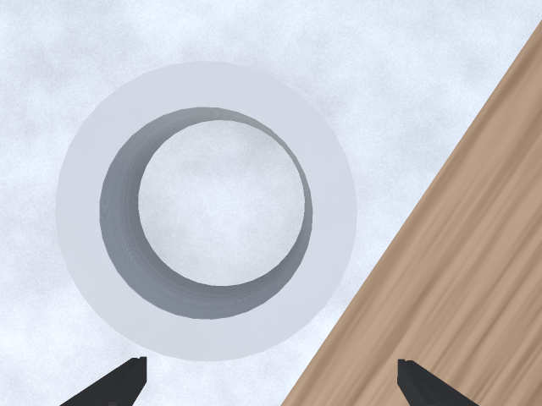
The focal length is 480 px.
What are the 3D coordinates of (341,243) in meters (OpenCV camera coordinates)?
(0.025, 0.014, 0.169)

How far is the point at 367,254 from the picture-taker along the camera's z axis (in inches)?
8.56

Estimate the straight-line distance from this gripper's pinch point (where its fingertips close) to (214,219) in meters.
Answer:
0.080

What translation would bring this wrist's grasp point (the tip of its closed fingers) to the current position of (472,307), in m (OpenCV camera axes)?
(0.093, -0.008, 0.061)

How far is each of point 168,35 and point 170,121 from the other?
5.2 centimetres

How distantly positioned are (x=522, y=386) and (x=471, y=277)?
58 millimetres

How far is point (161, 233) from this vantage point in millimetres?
218

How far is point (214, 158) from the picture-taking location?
21.5 centimetres

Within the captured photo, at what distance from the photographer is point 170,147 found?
0.215 metres

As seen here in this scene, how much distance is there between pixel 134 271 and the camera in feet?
0.602

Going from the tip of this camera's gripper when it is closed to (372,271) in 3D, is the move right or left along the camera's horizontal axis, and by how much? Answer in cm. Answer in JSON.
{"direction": "right", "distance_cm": 4.6}

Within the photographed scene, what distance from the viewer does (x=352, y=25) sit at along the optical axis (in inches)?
8.26

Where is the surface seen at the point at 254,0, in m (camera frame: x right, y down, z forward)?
(-0.007, -0.089, 0.209)

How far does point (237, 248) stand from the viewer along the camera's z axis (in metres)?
0.218

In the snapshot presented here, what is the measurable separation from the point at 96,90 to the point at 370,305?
159 millimetres

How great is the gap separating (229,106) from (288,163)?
56 millimetres

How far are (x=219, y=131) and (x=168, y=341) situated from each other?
0.093 metres

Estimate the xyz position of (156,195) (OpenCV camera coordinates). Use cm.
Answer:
(-5.2, -0.3, 21.7)

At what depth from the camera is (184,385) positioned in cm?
22.3

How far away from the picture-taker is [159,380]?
0.223 m

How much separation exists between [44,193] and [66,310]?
0.055 meters
